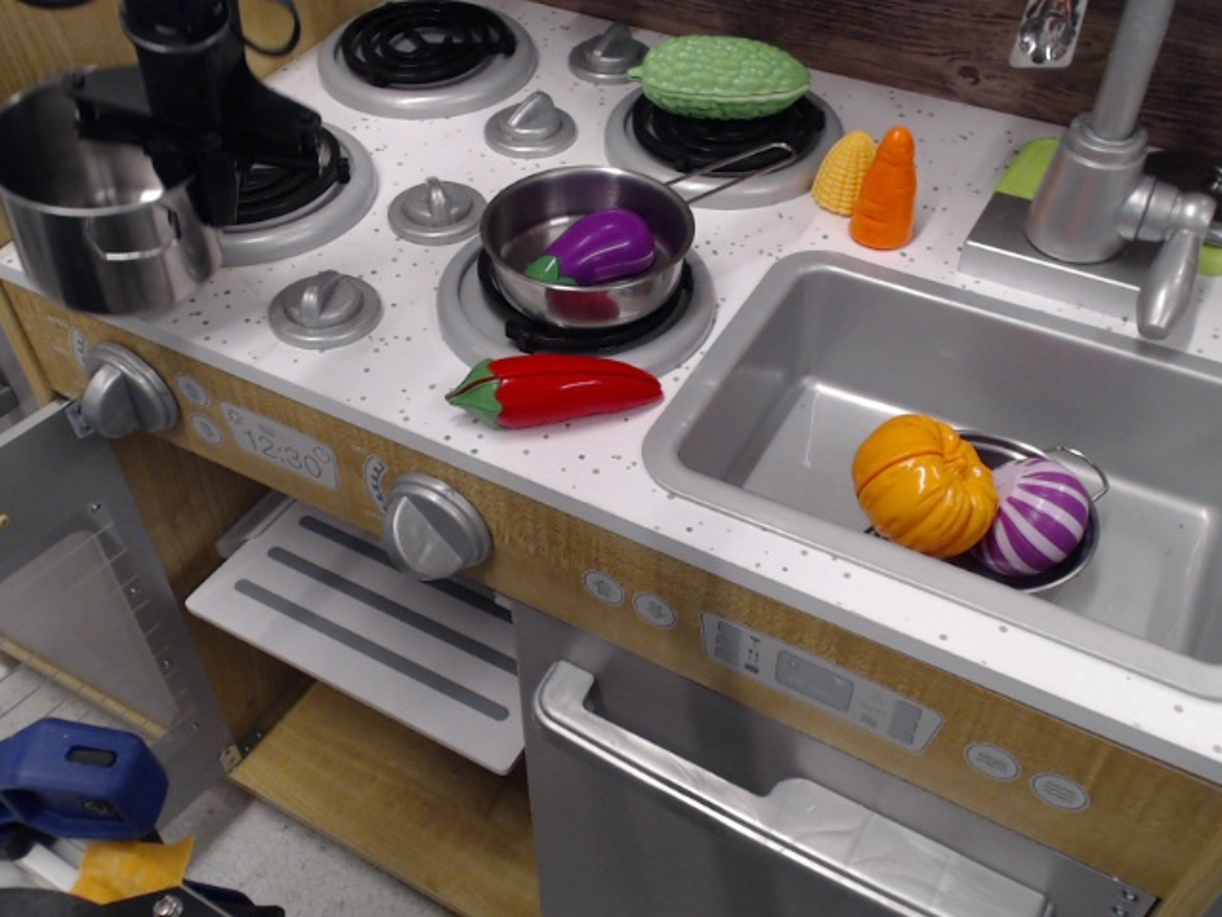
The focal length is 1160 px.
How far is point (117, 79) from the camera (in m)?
0.48
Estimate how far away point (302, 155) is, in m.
0.50
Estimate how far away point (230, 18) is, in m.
0.44
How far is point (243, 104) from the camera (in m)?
0.48
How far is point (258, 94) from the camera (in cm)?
48.6
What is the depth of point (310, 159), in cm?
49.9
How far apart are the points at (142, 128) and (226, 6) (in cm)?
7.7
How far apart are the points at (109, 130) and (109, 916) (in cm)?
34.9
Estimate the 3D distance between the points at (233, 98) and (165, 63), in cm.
3.7
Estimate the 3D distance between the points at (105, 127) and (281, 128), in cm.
7.8
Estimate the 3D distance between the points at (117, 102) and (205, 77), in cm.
4.8
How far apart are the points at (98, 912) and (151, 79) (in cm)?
32.4
